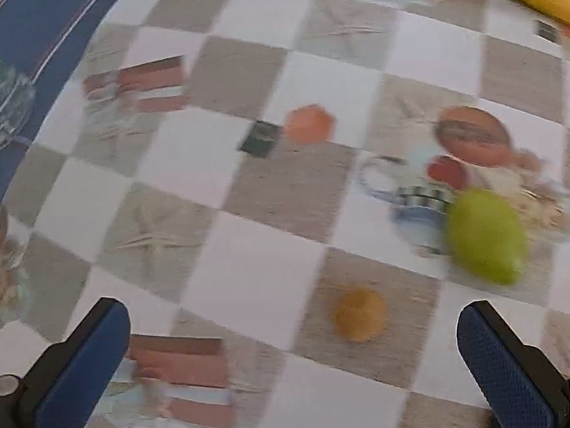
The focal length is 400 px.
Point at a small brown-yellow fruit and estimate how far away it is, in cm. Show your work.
Location: (360, 314)
Opposite edges: (333, 314), (386, 314)
Apparent size = 386 - 333 = 53 px
Actual size: about 2.5 cm
Depth = focal length * actual size / apparent size = 400 * 2.5 / 53 = 18.9 cm
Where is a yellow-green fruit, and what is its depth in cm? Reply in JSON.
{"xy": [489, 244], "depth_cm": 17.1}
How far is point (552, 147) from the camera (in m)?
0.21
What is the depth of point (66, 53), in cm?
31.2
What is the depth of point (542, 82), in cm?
23.3
